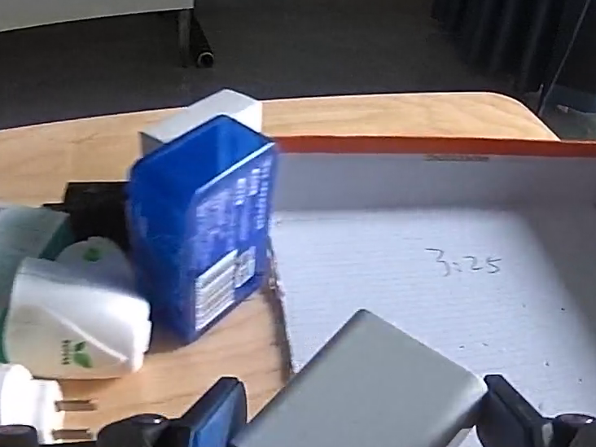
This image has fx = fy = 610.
To tow the white bottle near (x=79, y=317) closer to the centre of the photo, which side of it should the rope be tied to, right or left?
right
Moving the white bottle near (x=79, y=317) and the charger near (x=356, y=431) only sideways so that one eclipses the other as seen from the camera, which does the eclipsing, the white bottle near (x=79, y=317) or the charger near (x=356, y=431)?
the charger
Which direction, left or right as seen in the image, should the charger near (x=356, y=431) be nudged to get it farther from the white bottle near (x=79, y=317)?
right
To bring the camera into contact with one of the white bottle near (x=79, y=317) or the charger near (x=356, y=431), which needs more travel?
the white bottle
